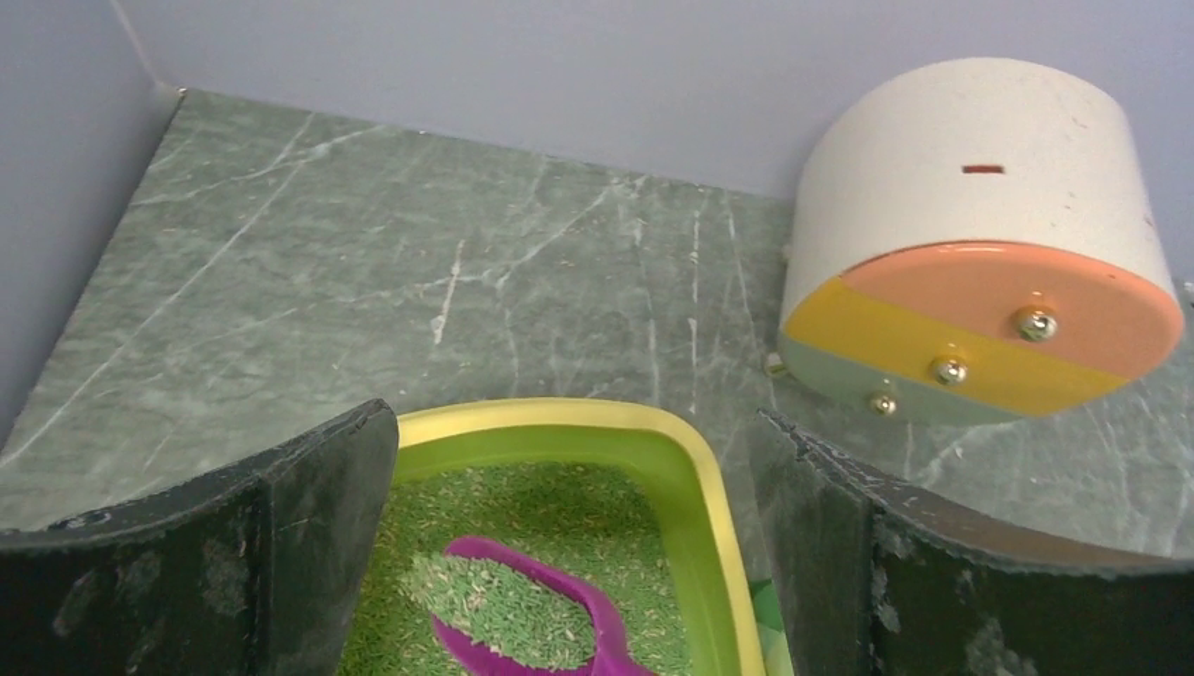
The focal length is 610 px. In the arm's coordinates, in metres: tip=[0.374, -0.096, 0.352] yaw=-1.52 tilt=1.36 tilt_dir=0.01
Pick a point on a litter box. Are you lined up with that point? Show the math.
Litter box: pixel (632, 437)
Where the gripper would land if lowered vertically: (499, 570)
Error right in the picture ≈ 0.074 m
Error up in the picture ≈ 0.071 m
Picture right, in the arm's axes = (cos(yaw), sin(yaw)) = (cos(-1.52), sin(-1.52)) = (0.051, -0.999)
Picture up, in the arm's axes = (-sin(yaw), cos(yaw)) = (0.999, 0.051)
Move = error right * picture right + error up * picture up = 0.074 * (0.051, -0.999) + 0.071 * (0.999, 0.051) = (0.075, -0.070) m
Goal = tip + move = (0.374, -0.096) + (0.075, -0.070) = (0.449, -0.166) m
Length of the move = sqrt(0.075^2 + (-0.070)^2) = 0.103 m
Lined up (within 0.02 m)? 0.103 >= 0.02, so no
